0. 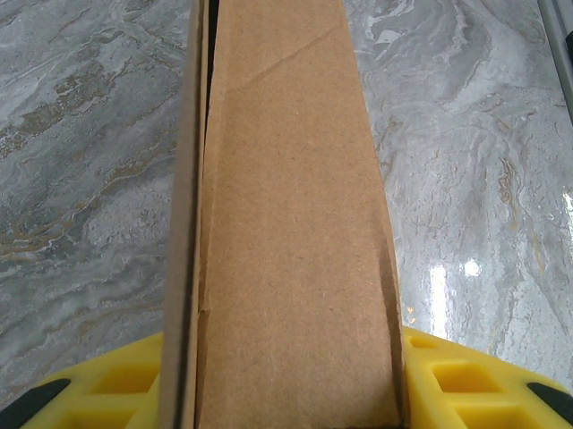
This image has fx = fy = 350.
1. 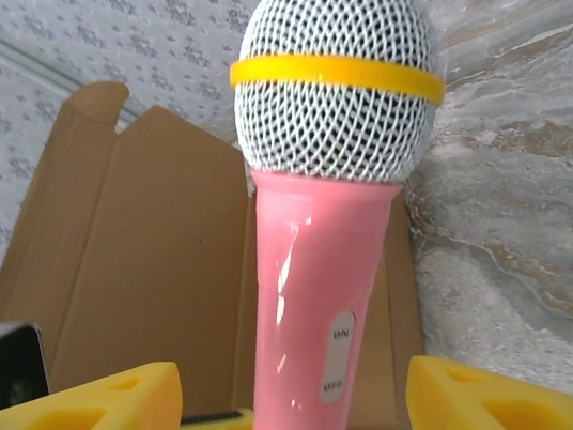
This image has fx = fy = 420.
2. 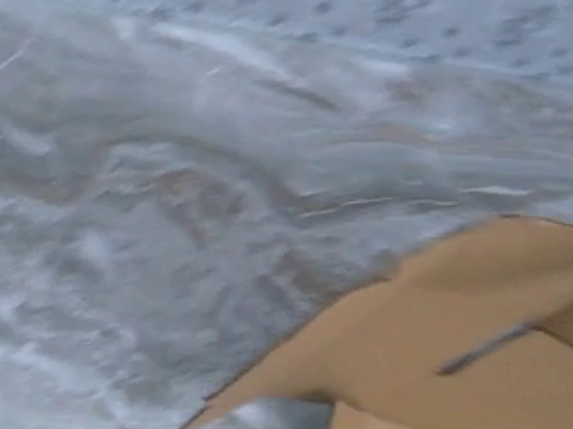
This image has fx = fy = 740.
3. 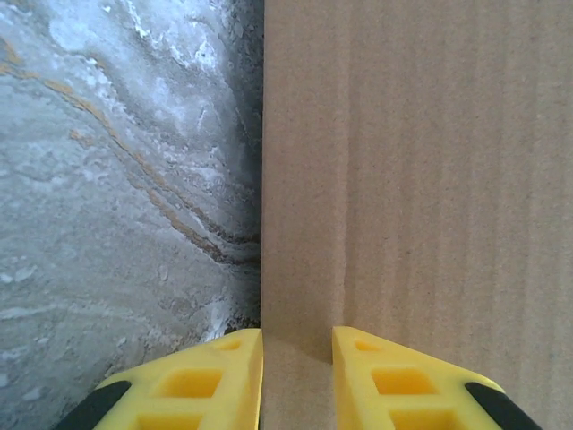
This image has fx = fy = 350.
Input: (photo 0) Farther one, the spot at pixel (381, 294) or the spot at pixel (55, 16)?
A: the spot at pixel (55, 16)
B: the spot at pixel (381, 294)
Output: A
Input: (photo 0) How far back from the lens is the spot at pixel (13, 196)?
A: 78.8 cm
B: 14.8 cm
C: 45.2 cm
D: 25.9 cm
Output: D
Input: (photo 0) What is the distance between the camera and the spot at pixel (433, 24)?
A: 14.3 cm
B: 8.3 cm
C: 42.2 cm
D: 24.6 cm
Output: C
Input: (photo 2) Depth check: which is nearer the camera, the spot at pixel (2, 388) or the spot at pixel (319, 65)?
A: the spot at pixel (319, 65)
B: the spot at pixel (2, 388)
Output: B
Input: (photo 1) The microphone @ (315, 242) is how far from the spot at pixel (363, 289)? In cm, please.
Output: 2.0 cm
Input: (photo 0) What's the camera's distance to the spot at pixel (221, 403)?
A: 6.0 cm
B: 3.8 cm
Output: A
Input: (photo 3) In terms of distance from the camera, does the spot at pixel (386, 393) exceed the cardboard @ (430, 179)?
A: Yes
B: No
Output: B
